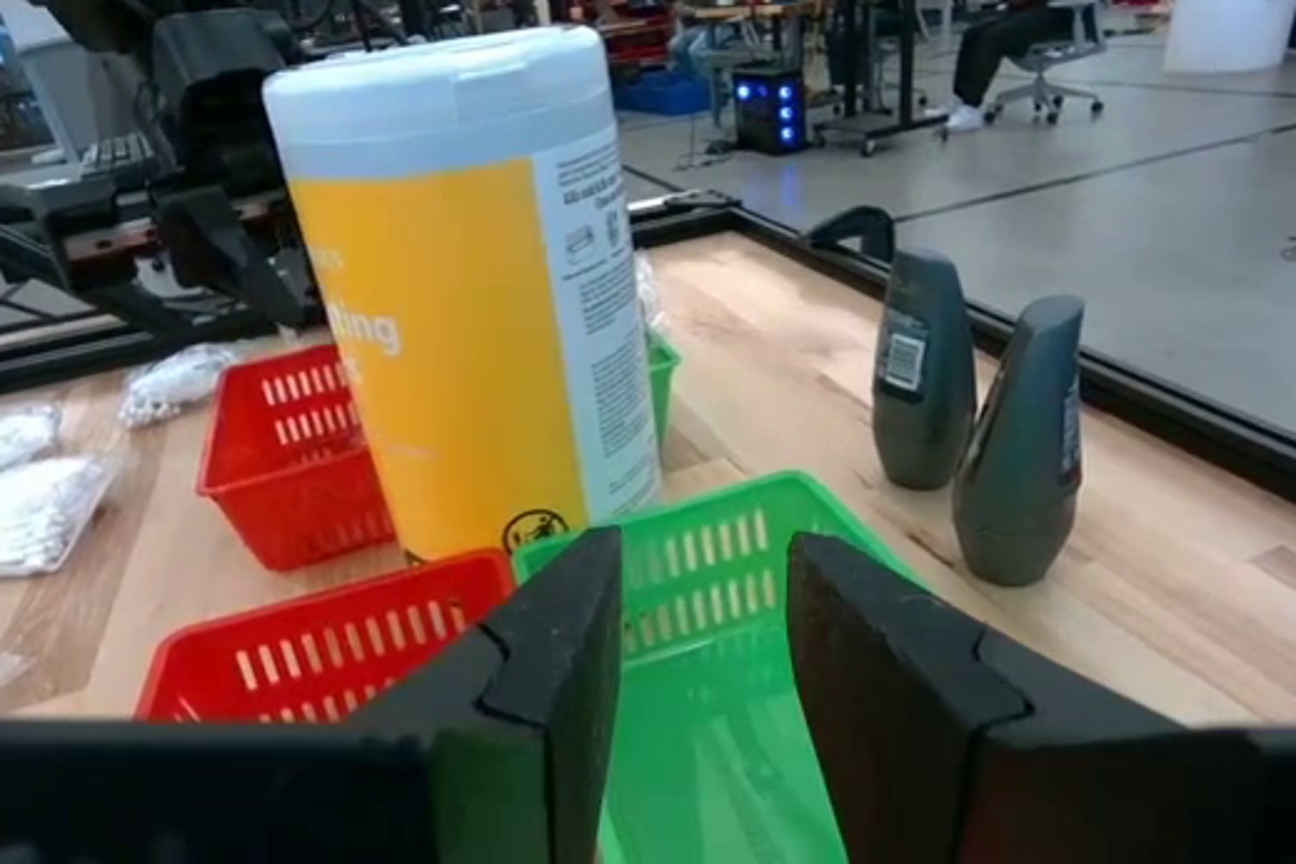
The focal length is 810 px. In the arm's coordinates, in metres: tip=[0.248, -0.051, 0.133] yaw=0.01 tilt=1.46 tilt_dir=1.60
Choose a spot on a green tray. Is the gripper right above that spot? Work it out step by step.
Green tray: at (712, 790)
Where the gripper would land: below the image
Error right in the image ≈ -0.002 m
Error up in the image ≈ 0.080 m
Image right, in the arm's axes = (cos(yaw), sin(yaw)) = (cos(0.01), sin(0.01)) = (1.000, 0.010)
Image up, in the arm's axes = (-sin(yaw), cos(yaw)) = (-0.010, 1.000)
Move = error right · image right + error up · image up = -0.002 · (1.000, 0.010) + 0.080 · (-0.010, 1.000) = (-0.003, 0.080) m
Target = tip + move = (0.248, -0.051) + (-0.003, 0.080) = (0.245, 0.029) m
Distance to move = √((-0.003)² + 0.080²) = 0.080 m
Lined up (within 0.02 m)? 0.080 ≥ 0.02, so no
